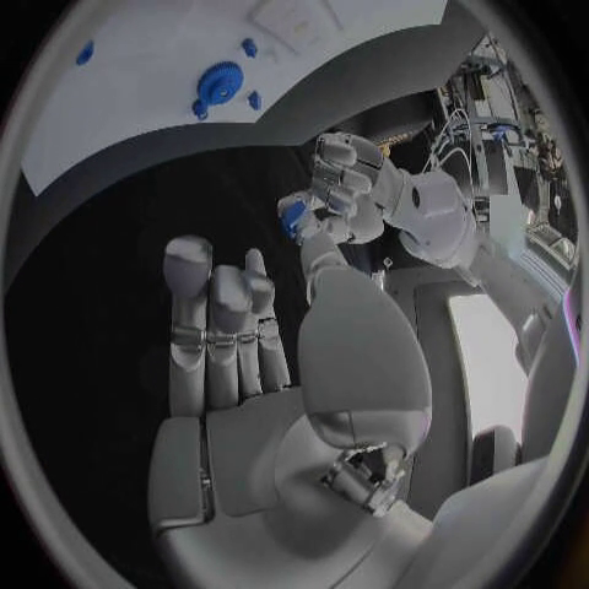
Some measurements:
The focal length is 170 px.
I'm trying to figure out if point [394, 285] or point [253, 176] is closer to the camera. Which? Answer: Point [253, 176]
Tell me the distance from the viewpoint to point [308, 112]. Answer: Around 33.3 centimetres
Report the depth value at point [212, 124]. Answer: Around 21.2 centimetres
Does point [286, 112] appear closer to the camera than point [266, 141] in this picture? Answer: Yes
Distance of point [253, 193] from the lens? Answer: Around 79.1 centimetres
